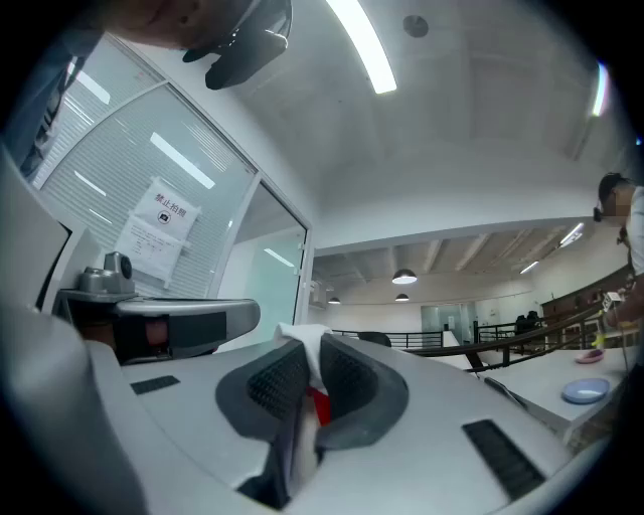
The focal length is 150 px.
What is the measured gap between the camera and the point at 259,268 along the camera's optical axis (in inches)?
48.79

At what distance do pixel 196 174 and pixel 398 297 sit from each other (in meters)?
6.07

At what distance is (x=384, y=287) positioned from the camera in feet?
21.62

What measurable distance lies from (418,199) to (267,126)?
1966 millimetres

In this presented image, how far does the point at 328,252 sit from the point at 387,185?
127.1 centimetres

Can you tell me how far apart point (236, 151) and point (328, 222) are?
1.42 meters

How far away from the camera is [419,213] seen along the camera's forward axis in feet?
5.05

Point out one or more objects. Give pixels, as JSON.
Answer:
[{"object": "clothing", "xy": [301, 337]}]

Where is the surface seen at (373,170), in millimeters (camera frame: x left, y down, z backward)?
(-819, -1406, -2123)

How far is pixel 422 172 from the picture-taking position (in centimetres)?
173.2

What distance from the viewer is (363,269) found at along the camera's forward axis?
235.38 inches

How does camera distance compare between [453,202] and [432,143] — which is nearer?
[453,202]

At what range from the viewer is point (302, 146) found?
77.34 inches

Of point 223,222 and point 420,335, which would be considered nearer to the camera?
point 223,222

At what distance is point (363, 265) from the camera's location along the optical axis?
570.1cm

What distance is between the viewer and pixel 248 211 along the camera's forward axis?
3.854ft

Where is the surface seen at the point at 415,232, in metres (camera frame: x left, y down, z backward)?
(-1.001, -0.288, -1.470)

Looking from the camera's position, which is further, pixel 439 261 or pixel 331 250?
pixel 439 261
